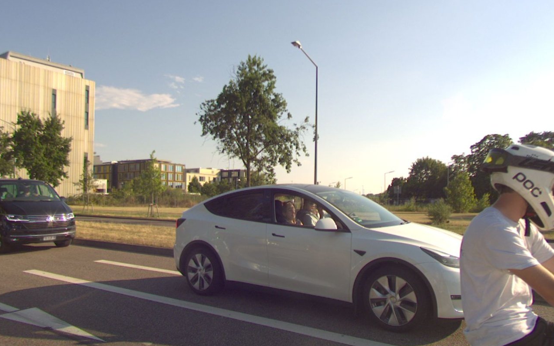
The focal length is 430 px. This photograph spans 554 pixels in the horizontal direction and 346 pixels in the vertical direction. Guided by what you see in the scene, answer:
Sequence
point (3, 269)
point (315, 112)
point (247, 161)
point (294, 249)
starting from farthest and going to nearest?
1. point (247, 161)
2. point (315, 112)
3. point (3, 269)
4. point (294, 249)

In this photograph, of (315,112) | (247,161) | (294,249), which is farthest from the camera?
(247,161)

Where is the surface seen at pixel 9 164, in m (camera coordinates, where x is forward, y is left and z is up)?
(50.40, 31.65, 0.99)

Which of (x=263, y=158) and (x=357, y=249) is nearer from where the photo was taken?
(x=357, y=249)

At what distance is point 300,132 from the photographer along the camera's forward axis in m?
28.7

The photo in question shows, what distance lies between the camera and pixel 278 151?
2672 centimetres

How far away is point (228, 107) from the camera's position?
89.8 feet

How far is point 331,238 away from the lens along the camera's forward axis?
507 cm

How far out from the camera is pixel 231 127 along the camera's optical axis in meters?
29.7

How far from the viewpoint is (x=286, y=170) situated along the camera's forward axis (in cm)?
2745

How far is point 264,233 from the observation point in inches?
221

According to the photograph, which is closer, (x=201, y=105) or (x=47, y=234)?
(x=47, y=234)

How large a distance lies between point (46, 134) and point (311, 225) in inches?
1999

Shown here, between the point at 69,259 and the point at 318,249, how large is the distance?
7248 mm

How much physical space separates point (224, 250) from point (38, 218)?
24.8 ft

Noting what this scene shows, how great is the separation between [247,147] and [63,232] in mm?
17914

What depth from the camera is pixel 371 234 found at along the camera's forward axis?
488 cm

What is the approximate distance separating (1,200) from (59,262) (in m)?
3.32

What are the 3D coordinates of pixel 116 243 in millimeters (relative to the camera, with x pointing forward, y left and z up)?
(11613, 4374, -1880)

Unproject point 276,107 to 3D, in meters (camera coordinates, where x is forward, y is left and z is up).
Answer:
(29.27, 0.05, 4.28)

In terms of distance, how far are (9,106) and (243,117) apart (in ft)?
203

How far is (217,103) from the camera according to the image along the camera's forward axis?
88.4 ft

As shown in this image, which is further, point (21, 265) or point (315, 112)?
point (315, 112)
